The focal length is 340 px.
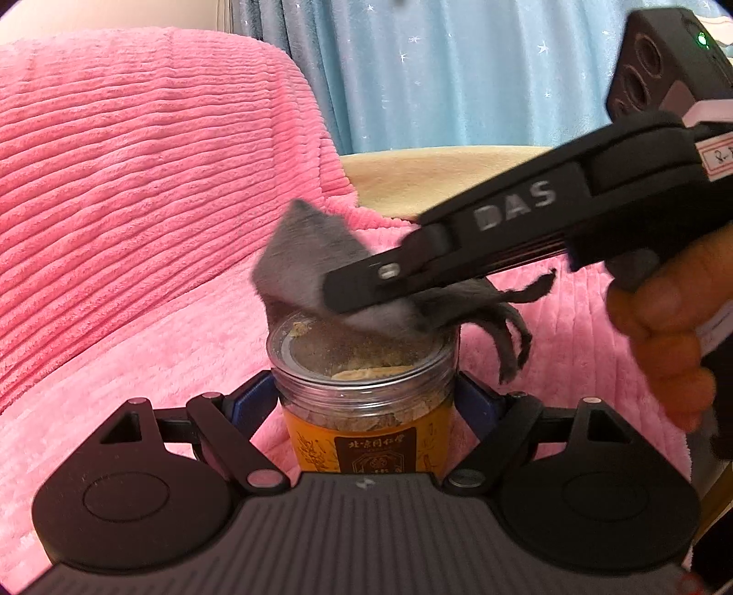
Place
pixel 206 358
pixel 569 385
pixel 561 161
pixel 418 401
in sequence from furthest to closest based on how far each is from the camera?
pixel 206 358 → pixel 569 385 → pixel 418 401 → pixel 561 161

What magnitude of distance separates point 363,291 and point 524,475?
7.7 centimetres

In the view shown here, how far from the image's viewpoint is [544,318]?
32.2cm

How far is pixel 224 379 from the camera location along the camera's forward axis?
0.944ft

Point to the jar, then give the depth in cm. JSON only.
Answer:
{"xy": [367, 380], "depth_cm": 11.4}

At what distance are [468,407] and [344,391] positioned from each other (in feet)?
0.16

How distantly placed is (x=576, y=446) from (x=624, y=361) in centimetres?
24.5

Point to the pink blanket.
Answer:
(138, 183)

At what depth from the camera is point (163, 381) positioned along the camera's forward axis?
0.928 feet

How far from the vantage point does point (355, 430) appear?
0.385 feet

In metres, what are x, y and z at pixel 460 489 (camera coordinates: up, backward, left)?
(-0.036, -0.060, -0.019)

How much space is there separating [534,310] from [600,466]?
316 millimetres

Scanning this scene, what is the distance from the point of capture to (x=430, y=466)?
13.6 cm

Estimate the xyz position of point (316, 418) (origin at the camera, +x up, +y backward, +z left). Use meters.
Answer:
(-0.040, -0.120, 0.016)

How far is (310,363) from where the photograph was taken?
126 mm

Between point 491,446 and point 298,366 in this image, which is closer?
point 491,446

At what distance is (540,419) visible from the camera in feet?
0.29

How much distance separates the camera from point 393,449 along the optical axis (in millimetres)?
121

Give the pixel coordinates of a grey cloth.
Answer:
(312, 261)

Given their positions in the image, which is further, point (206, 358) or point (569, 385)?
point (206, 358)
